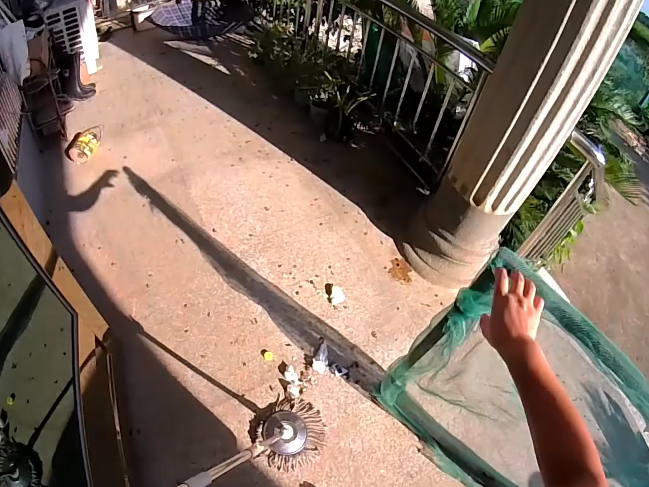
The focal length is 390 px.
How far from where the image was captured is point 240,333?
1.351 meters

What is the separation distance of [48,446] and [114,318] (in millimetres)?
547

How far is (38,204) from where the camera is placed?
1465 mm

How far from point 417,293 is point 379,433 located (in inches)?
24.01

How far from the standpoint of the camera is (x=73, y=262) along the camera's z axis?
134.7 cm

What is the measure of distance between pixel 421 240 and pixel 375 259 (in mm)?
217

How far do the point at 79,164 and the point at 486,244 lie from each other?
196.9 centimetres

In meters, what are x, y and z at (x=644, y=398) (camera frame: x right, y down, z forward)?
(0.584, 0.257, 0.475)

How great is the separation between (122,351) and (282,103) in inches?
63.85

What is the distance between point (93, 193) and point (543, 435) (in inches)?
74.03

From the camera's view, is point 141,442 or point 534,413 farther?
point 141,442

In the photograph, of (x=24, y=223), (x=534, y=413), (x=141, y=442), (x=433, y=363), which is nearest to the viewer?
(x=534, y=413)

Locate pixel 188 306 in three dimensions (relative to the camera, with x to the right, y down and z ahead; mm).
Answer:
(-516, 230, 1388)

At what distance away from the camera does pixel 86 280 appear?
4.321 ft

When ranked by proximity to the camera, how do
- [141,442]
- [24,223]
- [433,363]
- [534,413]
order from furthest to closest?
[141,442]
[433,363]
[24,223]
[534,413]

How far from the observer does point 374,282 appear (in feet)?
5.234

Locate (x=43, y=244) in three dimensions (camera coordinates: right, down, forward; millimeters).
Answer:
(-925, -22, 1035)

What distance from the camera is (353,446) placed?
117.6 centimetres

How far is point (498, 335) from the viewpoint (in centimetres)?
46.1

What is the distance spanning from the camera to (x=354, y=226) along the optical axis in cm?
173.6

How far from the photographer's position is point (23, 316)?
111.2cm

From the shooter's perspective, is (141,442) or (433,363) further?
(141,442)
